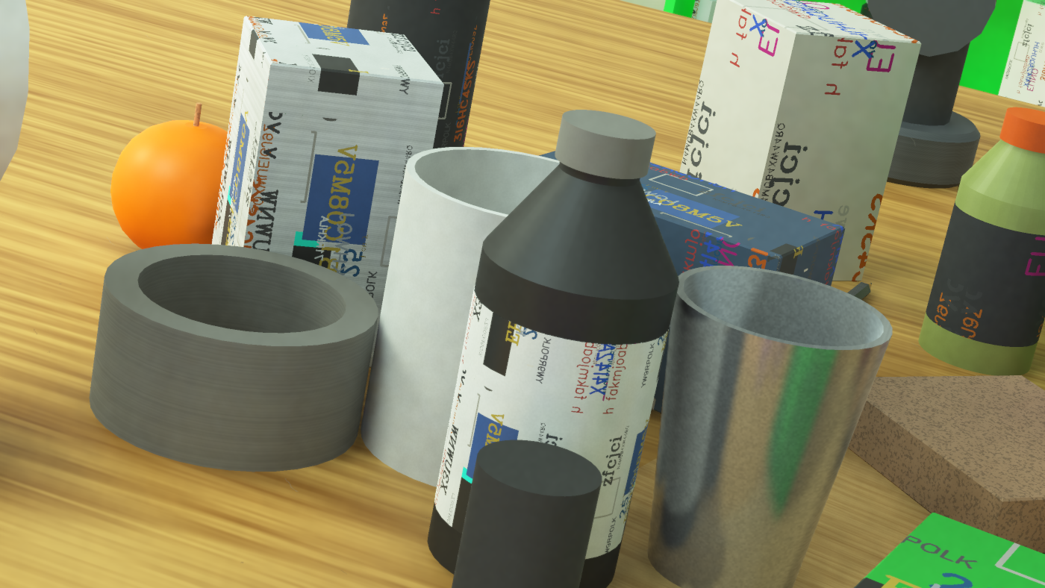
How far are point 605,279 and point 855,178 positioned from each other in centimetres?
43.1

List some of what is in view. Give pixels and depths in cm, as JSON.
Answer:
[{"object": "bottle", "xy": [994, 258], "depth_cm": 95.9}]

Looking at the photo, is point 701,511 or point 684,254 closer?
point 701,511

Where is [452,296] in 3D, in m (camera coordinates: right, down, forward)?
(-0.024, 0.001, 0.729)

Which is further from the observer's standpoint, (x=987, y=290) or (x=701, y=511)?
(x=987, y=290)

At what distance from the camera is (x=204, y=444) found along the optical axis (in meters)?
0.728

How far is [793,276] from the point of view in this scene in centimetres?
72.7

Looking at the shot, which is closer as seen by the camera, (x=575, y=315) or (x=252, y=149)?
(x=575, y=315)

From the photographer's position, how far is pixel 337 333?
2.429 feet

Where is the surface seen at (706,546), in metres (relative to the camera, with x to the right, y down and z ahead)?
(0.061, 0.084, 0.696)

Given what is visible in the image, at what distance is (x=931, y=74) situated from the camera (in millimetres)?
1275

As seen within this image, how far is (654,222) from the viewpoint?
665mm

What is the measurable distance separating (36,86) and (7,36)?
510 mm

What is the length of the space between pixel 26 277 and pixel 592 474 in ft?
1.078

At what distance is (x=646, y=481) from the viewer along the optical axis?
78.4 cm

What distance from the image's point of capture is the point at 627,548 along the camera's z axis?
727 millimetres

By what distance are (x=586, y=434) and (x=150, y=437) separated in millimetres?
167

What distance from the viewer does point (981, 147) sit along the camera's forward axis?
141.4 cm
